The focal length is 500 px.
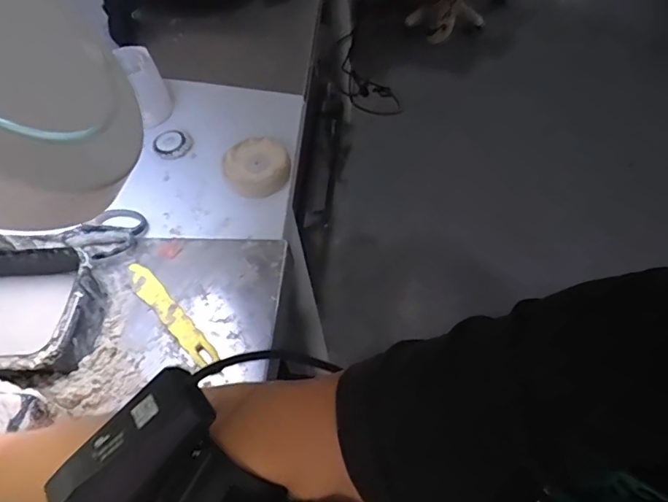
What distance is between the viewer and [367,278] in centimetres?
154.5

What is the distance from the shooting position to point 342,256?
1509mm

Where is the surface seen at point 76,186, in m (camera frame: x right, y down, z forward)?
(-0.161, -0.040, 0.311)

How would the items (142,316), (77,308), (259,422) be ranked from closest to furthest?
(259,422) < (77,308) < (142,316)

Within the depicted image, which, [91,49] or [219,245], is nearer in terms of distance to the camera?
[91,49]

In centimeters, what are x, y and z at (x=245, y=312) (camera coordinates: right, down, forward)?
(-9.3, 6.5, 52.2)

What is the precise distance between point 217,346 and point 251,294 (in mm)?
65

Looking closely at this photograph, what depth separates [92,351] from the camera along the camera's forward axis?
1.618 ft

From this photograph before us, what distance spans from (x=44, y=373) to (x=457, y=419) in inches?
15.26

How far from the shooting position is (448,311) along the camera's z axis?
1.587m

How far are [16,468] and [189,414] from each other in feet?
0.531

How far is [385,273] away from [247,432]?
1.326 metres

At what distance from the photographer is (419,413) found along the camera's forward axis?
13.06 inches

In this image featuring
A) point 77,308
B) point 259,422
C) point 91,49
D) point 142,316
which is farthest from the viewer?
point 142,316

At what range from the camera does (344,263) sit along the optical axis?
4.984 ft

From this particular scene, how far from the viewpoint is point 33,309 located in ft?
1.621

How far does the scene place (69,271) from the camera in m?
0.505

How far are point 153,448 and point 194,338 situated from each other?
300 millimetres

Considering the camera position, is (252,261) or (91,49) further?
(252,261)

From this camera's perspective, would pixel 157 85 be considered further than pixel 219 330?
Yes

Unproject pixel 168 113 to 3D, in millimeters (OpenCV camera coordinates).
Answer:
(-240, -199, 721)

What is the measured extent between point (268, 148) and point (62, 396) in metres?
0.361

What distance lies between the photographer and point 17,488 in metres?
0.289
